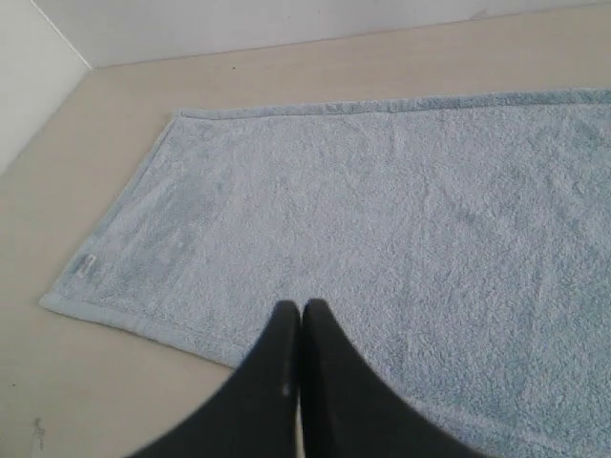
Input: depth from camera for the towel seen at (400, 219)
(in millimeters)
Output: 475
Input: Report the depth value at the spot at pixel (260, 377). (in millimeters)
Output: 80
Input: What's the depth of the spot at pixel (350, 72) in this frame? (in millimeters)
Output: 661
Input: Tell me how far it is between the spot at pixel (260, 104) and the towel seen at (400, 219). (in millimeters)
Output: 329
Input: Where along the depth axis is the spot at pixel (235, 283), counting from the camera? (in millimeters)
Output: 512
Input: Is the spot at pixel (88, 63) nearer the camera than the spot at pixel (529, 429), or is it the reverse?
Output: spot at pixel (529, 429)
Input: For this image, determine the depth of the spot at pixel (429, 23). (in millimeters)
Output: 648
